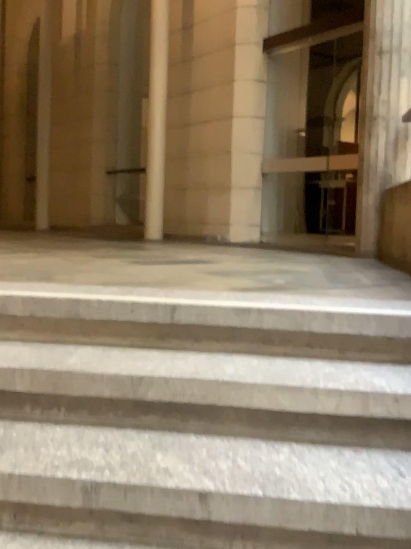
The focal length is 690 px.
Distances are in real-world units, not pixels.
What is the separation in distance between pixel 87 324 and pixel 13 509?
27.3 inches

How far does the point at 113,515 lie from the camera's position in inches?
62.2

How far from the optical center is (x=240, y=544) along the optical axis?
1.55 m

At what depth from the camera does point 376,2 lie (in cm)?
450

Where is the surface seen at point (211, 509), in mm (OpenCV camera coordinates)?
(10, 494, 1506)

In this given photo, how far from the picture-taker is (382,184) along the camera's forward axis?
4.60 meters

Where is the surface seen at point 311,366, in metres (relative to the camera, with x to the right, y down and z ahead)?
(0.30, 0.26, 1.99)

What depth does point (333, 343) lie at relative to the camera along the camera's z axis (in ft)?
7.07

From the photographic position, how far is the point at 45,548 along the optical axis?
4.98ft

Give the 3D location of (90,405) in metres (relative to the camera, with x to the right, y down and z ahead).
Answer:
(-0.33, 0.37, 1.98)

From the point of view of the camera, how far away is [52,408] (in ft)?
6.42

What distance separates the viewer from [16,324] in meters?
2.23

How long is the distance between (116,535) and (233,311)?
30.7 inches

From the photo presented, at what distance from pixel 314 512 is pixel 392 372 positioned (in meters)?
0.58

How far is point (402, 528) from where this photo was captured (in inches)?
58.2
